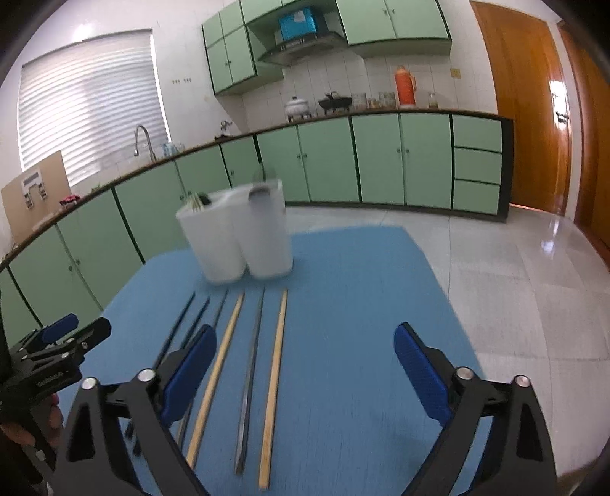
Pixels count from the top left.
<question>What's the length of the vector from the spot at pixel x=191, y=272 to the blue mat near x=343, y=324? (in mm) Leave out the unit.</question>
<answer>300</answer>
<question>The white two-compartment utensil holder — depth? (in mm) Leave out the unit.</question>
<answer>306</answer>
